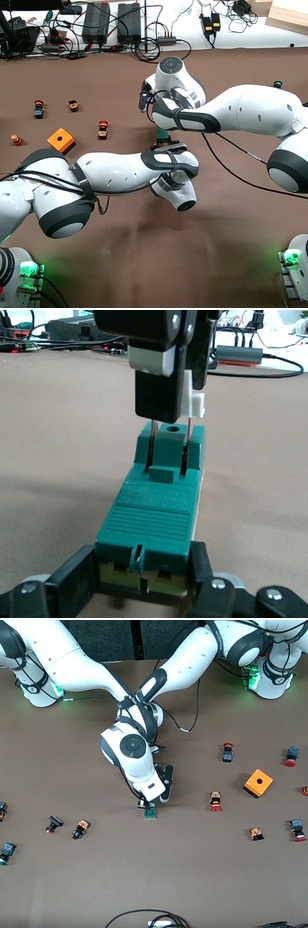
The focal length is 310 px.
What's the 3D distance pixel (135,328) to the load switch near (152,509) in centimeters? Format: JSON

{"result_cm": 8.6}

Given pixel (228,363) and pixel (172,492), return the one farther from the camera. Format: JSON

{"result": "pixel (228,363)"}

Need depth of the load switch near (152,509) from the camera. (in centimeters) Format: JSON

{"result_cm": 15.9}

pixel (135,328) or pixel (2,521) nearer to camera
Format: JSON

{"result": "pixel (135,328)"}

Give me the depth of pixel (89,601). (in centimeters) Format: JSON

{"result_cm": 14.7}

What distance is pixel (77,546) from the camera at in centimeters? Format: JSON

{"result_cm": 17.9}

Less than 30 cm between the lens and pixel (239,543)? Format: JSON

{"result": true}

Please estimate how far pixel (89,601) lies from pixel (172,492). (in centimeters) Format: JSON

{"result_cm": 6.7}

